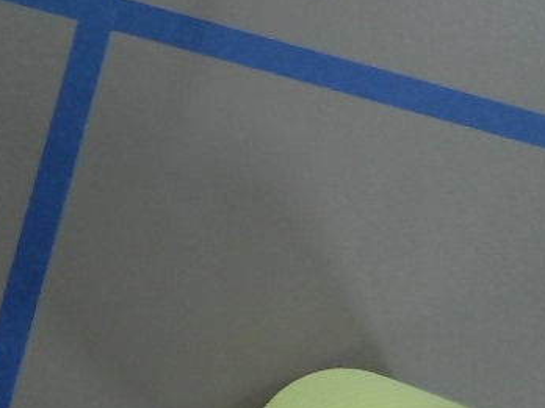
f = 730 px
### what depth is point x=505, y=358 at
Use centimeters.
Roughly 22.6 cm

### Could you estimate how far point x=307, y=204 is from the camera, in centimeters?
Roughly 21.5 cm

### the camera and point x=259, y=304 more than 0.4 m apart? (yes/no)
No

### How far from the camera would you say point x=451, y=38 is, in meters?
Roughly 0.222 m

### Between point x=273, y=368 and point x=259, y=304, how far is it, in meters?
Roughly 0.019 m

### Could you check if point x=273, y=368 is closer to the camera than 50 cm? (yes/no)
Yes

